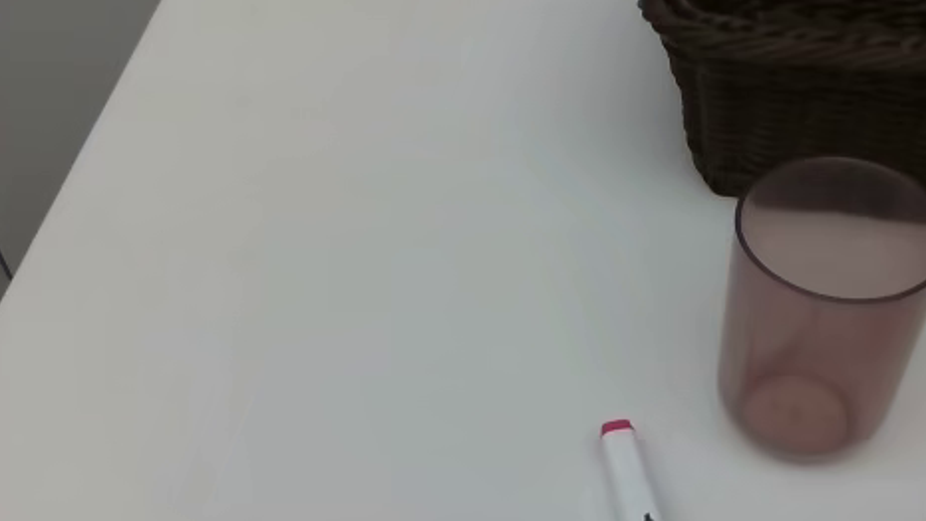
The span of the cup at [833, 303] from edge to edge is 6 cm.
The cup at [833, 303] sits 34 cm from the camera.
